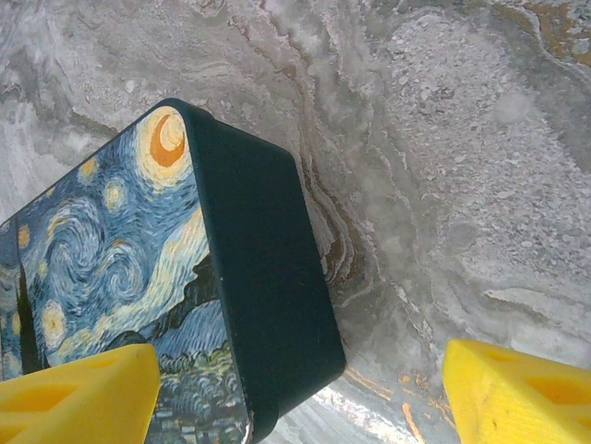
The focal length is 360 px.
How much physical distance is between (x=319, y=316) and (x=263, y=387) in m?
0.052

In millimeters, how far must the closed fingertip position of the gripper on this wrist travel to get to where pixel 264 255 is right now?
54

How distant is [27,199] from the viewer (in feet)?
1.185

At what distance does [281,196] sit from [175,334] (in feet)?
0.244

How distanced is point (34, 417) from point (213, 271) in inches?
2.50

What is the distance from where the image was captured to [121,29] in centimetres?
29.1

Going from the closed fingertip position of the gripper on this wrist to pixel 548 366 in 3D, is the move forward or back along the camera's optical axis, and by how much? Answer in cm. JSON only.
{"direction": "back", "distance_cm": 2.0}

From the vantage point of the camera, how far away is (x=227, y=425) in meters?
0.113

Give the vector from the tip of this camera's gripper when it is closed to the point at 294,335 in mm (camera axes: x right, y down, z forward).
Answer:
(-2, 9, 48)

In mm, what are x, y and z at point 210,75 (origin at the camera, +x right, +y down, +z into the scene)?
(-56, -95, 233)

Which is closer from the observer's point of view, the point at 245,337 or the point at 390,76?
the point at 245,337

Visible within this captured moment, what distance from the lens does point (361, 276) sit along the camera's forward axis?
0.560 feet

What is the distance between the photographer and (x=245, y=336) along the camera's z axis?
0.386 ft

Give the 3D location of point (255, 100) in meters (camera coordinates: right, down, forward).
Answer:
(-0.024, -0.072, 0.212)

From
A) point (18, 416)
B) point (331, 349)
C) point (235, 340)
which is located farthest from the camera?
point (331, 349)

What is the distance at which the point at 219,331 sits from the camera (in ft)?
0.382

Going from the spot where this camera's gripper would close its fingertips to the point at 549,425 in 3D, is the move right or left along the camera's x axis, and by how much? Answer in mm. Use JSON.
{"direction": "right", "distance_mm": 39}

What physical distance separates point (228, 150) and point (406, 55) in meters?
0.095

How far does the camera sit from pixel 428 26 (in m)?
0.161

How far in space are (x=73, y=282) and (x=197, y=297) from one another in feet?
0.266

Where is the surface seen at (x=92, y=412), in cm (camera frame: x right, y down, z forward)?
(-3.8, 3.5, 6.7)

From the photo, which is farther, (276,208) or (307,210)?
(307,210)

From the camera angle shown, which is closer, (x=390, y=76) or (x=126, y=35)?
(x=390, y=76)

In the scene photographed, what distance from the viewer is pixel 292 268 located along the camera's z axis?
0.155 m

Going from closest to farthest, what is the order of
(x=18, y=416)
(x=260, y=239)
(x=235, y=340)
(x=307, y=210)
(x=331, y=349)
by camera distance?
1. (x=18, y=416)
2. (x=235, y=340)
3. (x=260, y=239)
4. (x=331, y=349)
5. (x=307, y=210)

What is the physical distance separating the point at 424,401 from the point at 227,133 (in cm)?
13.9

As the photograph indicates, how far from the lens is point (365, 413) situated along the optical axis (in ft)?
0.543
